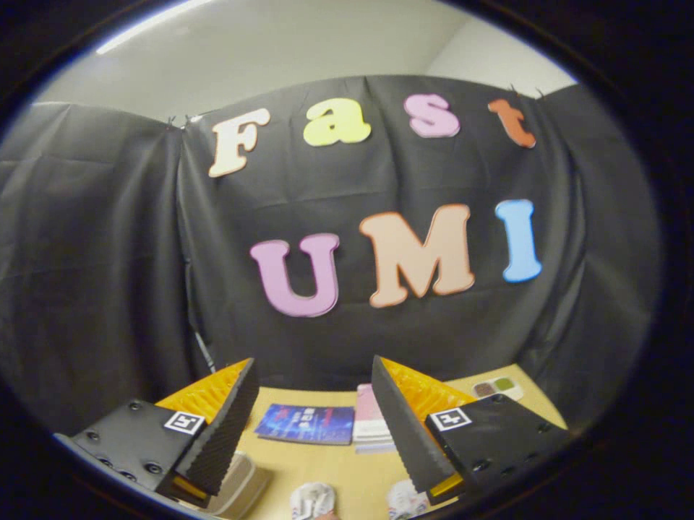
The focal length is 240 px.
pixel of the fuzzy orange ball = no fuzzy orange ball in this image
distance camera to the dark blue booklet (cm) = 50.6
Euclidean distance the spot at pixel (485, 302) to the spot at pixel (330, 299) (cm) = 56.1
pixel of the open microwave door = no open microwave door visible
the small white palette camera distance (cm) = 51.3
